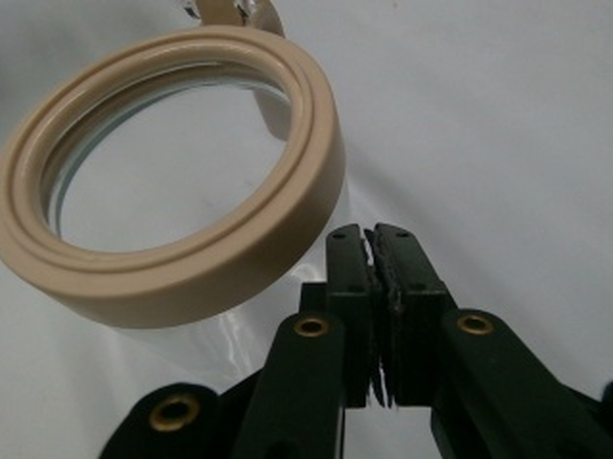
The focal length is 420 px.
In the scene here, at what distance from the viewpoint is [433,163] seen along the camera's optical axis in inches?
7.43

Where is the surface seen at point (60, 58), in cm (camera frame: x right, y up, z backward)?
(-16.5, 11.5, -28.7)

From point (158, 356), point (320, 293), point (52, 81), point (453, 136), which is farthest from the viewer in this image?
point (52, 81)

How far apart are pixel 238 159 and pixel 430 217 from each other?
100 mm

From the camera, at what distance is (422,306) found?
74 millimetres

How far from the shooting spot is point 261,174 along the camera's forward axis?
0.673ft

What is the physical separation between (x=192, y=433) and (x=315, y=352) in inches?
0.80

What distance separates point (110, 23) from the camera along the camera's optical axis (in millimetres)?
300

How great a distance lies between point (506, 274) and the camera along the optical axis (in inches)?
6.10

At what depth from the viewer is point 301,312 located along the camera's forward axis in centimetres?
7.5

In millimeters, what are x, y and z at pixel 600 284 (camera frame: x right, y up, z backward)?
(108, -20, -146)

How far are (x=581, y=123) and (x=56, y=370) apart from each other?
25.1 centimetres

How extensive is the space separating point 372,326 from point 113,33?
0.301 metres

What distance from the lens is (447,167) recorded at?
186 millimetres

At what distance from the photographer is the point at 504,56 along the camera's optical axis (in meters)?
0.216

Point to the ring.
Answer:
(163, 182)

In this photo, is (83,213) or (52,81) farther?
(52,81)

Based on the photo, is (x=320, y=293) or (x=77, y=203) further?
(x=77, y=203)
